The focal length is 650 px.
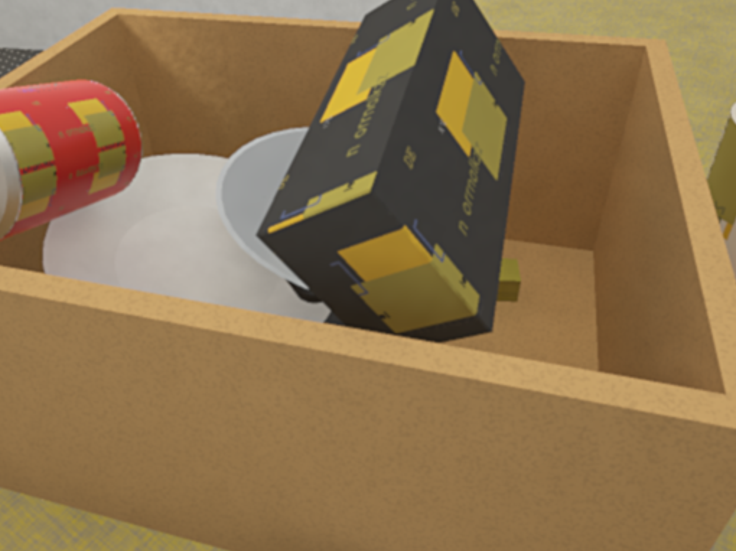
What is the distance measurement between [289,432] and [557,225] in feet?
1.060

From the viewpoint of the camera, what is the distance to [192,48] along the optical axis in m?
0.478

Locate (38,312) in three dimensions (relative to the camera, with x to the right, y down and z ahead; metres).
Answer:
(-0.128, 0.014, 0.247)

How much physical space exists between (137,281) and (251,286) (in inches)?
2.75

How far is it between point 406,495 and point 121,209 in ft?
0.880

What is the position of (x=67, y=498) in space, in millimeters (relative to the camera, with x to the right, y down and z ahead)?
(-165, 121, 356)

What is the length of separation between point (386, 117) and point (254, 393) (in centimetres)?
11.5

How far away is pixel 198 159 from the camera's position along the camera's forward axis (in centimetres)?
45.9

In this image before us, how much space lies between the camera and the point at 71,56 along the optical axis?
0.432 metres

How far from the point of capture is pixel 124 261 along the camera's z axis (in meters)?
0.399

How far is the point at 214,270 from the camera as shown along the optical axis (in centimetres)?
41.3

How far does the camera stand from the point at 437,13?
0.292 m

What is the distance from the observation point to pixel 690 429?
0.202 m

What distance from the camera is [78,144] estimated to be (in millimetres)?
330

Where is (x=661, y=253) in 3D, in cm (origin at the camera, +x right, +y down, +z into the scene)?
(13.4, -1.1, 30.5)

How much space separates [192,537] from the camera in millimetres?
346
